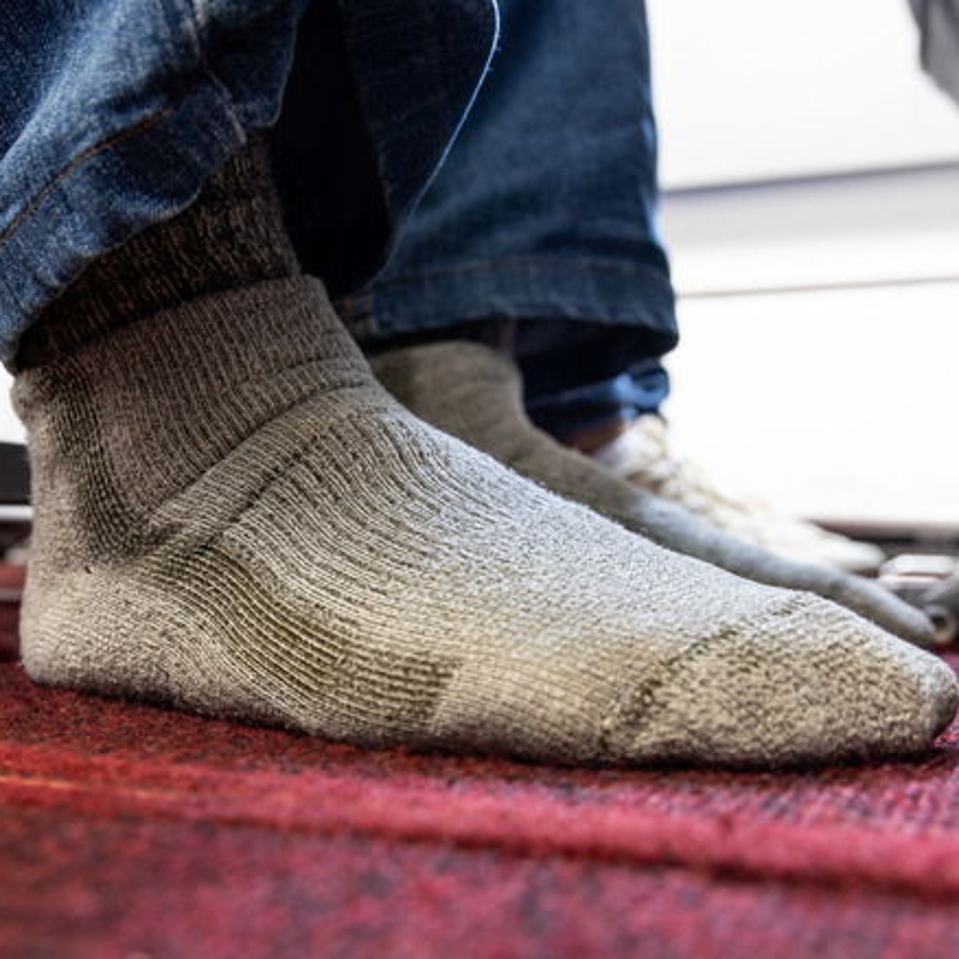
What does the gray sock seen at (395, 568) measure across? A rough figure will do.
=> That'd be about 9 centimeters.
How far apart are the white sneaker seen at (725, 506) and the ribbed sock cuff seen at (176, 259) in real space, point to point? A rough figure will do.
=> The distance is about 39 centimeters.
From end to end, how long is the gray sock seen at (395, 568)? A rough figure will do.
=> Approximately 27 centimeters.
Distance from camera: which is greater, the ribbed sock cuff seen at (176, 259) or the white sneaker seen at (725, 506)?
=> The white sneaker, it's more distant.
